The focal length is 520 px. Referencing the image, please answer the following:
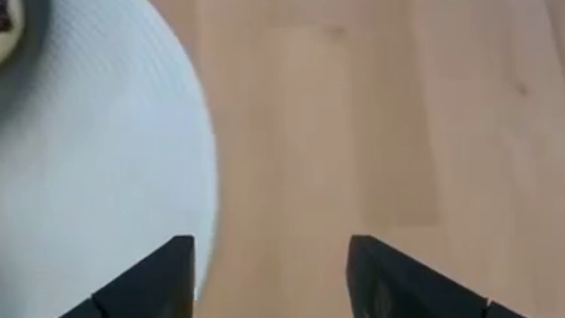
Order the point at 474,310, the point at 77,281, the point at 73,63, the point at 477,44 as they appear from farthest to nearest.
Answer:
1. the point at 477,44
2. the point at 73,63
3. the point at 77,281
4. the point at 474,310

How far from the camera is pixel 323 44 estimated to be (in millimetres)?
340

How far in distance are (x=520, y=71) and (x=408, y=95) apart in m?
0.080

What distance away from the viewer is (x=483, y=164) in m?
0.331

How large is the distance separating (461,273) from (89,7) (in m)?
0.275

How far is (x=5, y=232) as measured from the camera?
272 mm

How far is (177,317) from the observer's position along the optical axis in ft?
0.258

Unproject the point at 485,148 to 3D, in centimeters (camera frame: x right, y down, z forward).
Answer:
(12.4, -0.6, 33.5)

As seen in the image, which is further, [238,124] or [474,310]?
[238,124]

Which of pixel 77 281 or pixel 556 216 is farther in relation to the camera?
pixel 556 216

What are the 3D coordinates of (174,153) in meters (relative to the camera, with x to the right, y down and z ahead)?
(-0.064, -0.003, 0.302)

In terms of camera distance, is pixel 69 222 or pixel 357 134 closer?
pixel 69 222

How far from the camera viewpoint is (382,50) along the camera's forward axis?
34.6 cm

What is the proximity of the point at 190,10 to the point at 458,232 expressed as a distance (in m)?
0.213

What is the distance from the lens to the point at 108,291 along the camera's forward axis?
2.91 inches

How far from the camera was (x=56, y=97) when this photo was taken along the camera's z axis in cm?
29.8

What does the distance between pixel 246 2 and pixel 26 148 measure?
166 millimetres

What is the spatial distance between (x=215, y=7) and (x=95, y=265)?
0.177 metres

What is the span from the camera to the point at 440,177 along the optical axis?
32.4 centimetres

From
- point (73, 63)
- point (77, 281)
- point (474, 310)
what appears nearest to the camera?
point (474, 310)

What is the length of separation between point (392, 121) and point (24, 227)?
226 millimetres

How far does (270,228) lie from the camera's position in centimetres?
29.8

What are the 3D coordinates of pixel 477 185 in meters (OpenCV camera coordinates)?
(0.116, 0.016, 0.326)
